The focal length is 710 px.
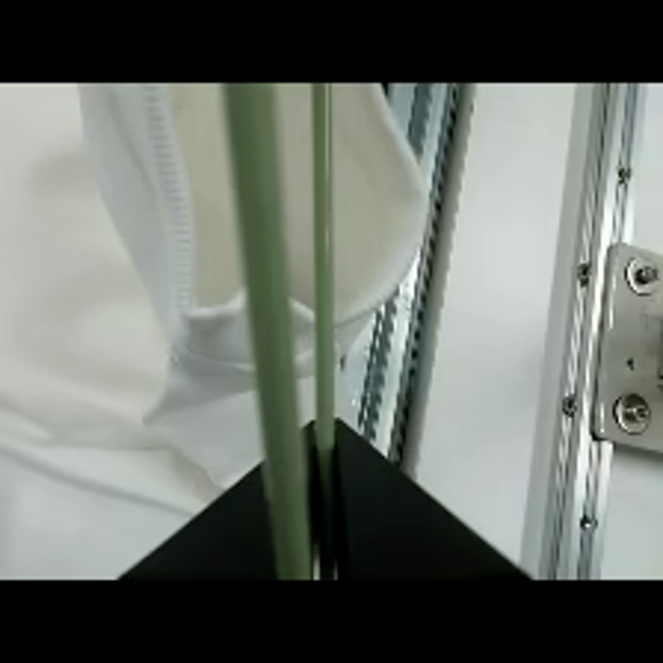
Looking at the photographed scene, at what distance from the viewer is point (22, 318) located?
0.872 ft

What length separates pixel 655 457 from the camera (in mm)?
353

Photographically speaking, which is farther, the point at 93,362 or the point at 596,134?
the point at 596,134

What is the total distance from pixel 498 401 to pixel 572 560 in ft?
0.26

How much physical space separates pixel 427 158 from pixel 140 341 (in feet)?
0.55

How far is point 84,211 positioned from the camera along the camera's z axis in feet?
0.92

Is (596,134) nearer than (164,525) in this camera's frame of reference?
No

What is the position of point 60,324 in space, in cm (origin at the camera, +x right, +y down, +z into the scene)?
(-9.4, -0.7, 27.0)

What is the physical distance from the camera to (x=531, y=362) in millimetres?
347

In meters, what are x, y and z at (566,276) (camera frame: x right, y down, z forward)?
(0.130, -0.034, 0.360)

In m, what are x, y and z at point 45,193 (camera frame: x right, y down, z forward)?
(-0.102, -0.058, 0.275)

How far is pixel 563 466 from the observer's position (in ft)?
1.10

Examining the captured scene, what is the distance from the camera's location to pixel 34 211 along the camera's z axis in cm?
27.3

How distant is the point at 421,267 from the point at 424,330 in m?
0.03

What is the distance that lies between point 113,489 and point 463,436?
0.16 m

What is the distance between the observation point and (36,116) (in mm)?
277

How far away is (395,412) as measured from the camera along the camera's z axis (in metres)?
0.32

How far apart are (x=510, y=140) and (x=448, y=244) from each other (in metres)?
0.07

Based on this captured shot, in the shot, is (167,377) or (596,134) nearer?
(167,377)

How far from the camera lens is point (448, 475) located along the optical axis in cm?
32.3

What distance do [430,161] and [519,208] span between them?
5.3 cm
